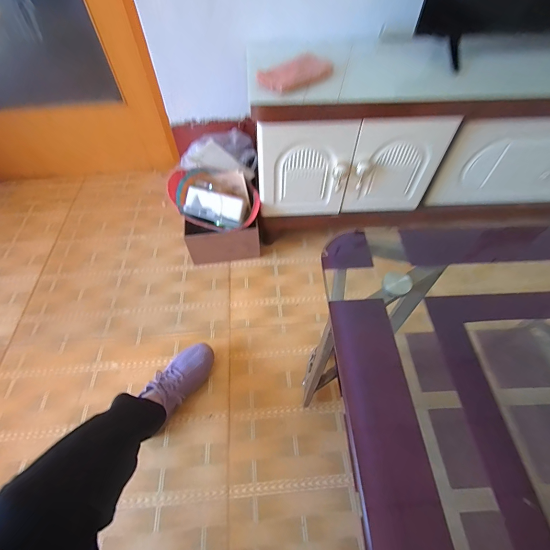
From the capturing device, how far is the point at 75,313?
921mm

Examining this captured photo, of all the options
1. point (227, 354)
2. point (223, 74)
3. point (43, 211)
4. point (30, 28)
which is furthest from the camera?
point (30, 28)

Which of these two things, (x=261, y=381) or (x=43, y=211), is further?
(x=43, y=211)

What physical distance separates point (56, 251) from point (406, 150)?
1168 mm

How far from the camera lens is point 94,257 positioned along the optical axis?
1053 mm

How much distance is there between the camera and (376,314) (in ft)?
1.285

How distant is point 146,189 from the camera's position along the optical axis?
1281 millimetres

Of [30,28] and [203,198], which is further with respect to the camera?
[30,28]

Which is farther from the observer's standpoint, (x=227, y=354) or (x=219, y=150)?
(x=219, y=150)

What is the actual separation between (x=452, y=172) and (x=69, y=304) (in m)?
1.209

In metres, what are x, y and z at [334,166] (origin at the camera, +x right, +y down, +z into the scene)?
(0.155, -0.284, 0.795)

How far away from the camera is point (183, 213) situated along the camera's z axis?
90.0cm

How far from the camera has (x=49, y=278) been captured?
1.003 metres

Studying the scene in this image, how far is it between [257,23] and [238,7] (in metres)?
0.060

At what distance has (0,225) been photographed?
115.0 cm

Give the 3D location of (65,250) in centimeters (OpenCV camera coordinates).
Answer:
(-74.1, -8.6, 108.0)

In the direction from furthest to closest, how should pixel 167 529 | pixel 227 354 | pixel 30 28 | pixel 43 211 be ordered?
pixel 30 28, pixel 43 211, pixel 227 354, pixel 167 529

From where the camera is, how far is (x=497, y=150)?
82.9 centimetres

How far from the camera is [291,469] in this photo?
68.0cm

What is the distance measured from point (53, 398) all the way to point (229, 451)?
0.471 meters

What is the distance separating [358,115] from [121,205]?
0.960 meters

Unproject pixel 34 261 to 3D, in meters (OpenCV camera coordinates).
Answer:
(-0.829, -0.045, 1.051)

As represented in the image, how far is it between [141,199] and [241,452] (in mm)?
1008
